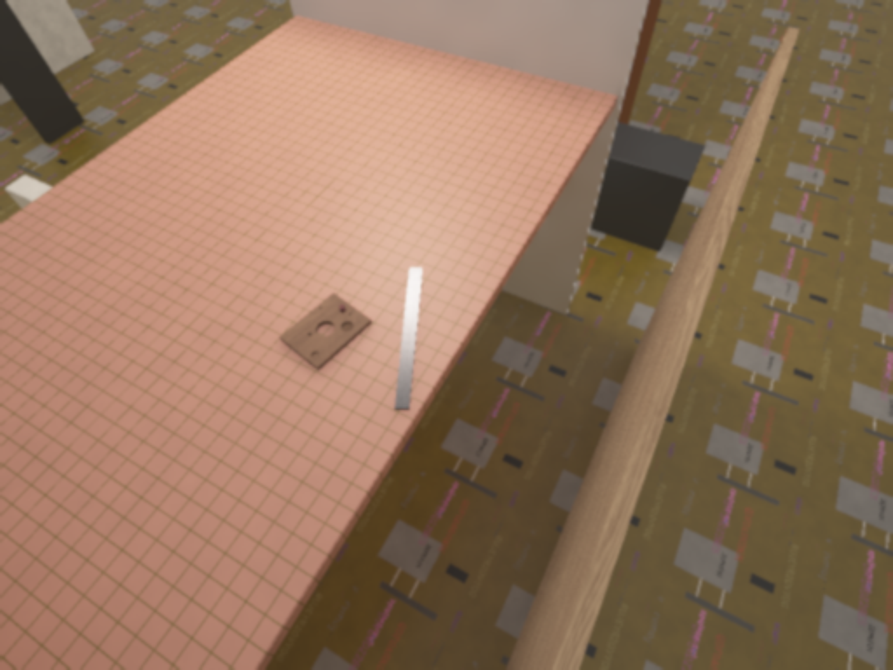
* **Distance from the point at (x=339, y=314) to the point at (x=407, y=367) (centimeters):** 16.3
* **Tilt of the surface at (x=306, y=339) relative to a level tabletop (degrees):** 1
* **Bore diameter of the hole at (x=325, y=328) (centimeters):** 3.3
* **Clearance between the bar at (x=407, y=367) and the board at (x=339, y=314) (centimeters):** 5.6
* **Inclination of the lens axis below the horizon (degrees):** 55
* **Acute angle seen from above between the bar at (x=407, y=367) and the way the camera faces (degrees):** 5
